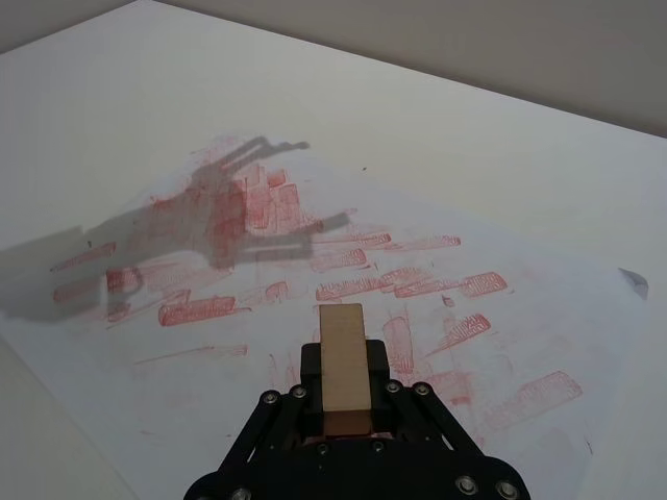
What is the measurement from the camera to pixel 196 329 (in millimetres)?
209

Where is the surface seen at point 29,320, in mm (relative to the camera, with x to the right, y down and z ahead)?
(-166, 39, 223)

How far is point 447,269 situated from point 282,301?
89 millimetres

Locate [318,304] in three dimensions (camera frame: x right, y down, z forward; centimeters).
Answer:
(-0.7, 2.8, 21.2)

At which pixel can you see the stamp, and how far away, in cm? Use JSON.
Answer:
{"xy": [342, 358], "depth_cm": 15.2}

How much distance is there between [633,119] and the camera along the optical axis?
0.919 ft

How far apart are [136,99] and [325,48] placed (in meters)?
0.19

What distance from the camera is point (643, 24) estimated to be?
24.3 cm

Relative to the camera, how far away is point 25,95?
0.41m

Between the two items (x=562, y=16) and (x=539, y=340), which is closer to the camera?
(x=539, y=340)

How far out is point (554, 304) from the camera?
0.20m

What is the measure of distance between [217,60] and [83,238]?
0.24 meters

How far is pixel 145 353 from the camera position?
20.3cm

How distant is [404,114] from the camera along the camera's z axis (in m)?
0.32

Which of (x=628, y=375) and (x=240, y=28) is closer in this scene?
(x=628, y=375)

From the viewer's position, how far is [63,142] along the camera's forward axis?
0.34 m

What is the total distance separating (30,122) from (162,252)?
24.0cm
